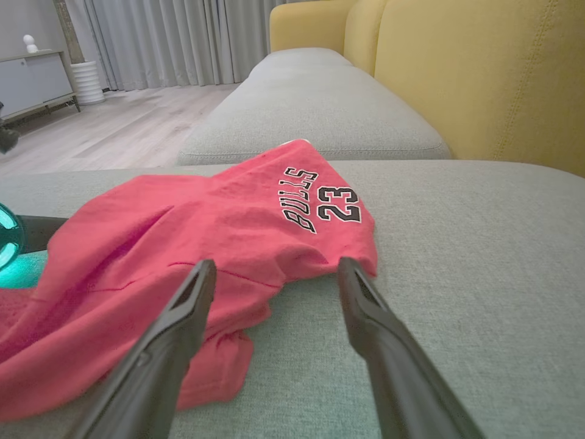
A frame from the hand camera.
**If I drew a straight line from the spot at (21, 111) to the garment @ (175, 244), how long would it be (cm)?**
275.7

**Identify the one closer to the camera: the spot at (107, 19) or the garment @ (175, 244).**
garment @ (175, 244)

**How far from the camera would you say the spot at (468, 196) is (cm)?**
31.5

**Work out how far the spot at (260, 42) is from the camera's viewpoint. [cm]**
330.3

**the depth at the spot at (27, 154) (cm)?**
168.3

